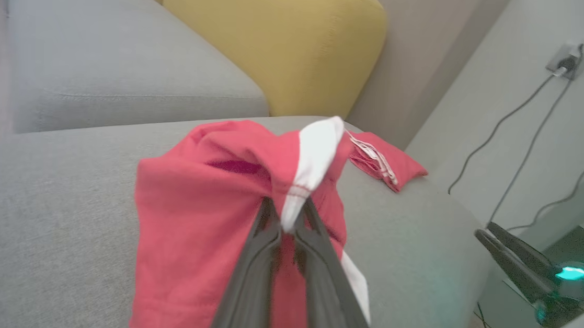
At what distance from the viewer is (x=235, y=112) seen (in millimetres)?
684

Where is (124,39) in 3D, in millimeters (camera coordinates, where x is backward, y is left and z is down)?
(-640, 426, -319)

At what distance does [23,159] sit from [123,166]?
0.312 feet

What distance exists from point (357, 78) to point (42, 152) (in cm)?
81.3

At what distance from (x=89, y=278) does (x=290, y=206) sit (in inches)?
7.69

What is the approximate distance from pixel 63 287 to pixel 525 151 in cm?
115.1

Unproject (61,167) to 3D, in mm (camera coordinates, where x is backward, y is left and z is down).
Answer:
(-256, 244, 4)

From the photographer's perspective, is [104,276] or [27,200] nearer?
[104,276]

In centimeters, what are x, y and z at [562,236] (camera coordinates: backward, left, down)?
(-63.3, -70.5, 18.8)

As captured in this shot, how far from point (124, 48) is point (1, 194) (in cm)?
51.1

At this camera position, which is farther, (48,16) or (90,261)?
(48,16)

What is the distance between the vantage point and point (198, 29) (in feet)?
3.558

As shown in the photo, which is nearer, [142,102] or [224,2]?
[142,102]

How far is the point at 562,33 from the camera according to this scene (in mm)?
747

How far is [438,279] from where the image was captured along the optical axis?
35.1 cm

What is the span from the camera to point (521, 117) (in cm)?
83.0

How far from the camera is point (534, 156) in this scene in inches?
32.18

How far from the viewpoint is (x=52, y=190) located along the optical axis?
0.231m

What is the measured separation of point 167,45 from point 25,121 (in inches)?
15.65

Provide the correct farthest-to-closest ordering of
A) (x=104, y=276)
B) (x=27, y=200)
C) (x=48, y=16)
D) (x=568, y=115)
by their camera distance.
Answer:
(x=568, y=115) → (x=48, y=16) → (x=27, y=200) → (x=104, y=276)

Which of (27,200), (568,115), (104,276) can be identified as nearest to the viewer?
(104,276)

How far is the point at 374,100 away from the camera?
3.046 ft

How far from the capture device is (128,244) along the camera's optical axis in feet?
0.706
